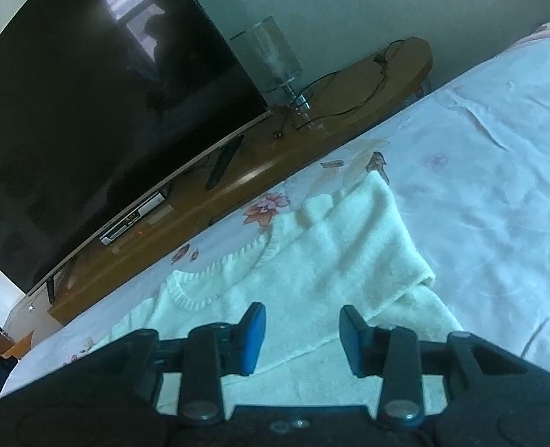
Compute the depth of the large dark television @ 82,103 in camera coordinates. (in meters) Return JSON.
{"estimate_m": 0.750}
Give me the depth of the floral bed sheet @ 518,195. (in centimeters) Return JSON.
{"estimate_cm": 22.6}
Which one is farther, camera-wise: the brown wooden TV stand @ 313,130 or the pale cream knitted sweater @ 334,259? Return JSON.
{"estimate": "brown wooden TV stand"}
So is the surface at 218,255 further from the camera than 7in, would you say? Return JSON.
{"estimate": true}
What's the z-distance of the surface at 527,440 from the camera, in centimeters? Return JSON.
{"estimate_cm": 3.6}
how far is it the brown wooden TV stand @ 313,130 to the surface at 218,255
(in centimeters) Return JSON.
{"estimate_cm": 46.3}
